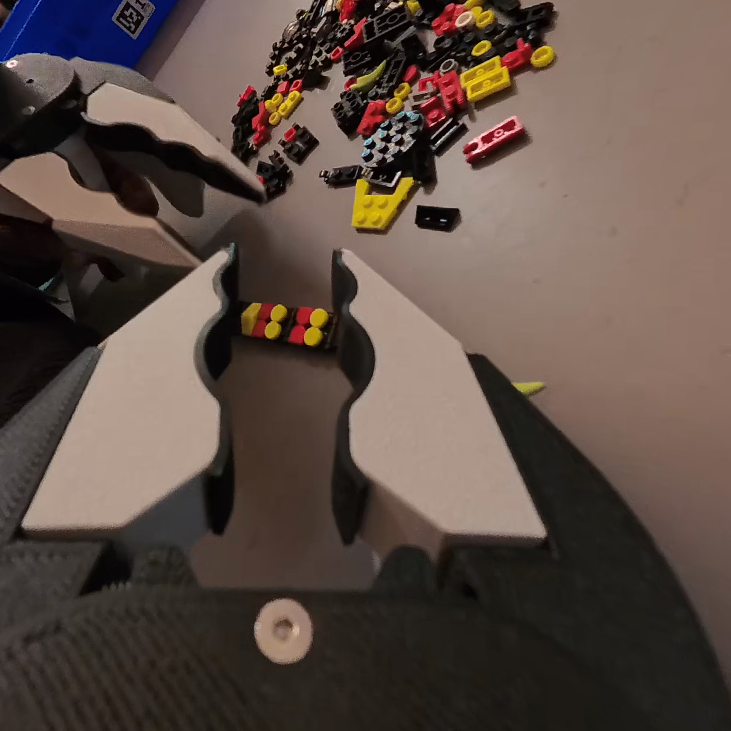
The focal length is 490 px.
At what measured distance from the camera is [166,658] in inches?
1.97

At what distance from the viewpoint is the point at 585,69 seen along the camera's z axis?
0.177 metres

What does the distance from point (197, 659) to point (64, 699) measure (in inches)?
0.48

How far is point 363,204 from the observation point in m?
0.210

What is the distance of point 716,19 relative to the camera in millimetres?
158

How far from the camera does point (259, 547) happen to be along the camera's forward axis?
0.195m

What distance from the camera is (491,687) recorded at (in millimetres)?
54

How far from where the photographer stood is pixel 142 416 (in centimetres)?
7.6

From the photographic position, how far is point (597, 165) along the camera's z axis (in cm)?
16.6

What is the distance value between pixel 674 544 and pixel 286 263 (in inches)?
6.85

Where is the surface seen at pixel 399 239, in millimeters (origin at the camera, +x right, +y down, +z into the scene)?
(12, -54, 200)

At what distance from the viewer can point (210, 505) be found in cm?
7.3

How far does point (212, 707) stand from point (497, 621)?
1.17 inches

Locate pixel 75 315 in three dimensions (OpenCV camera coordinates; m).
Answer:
(-0.228, -0.040, 0.347)

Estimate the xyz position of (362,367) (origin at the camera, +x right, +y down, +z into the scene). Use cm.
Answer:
(-0.2, -0.1, 10.4)
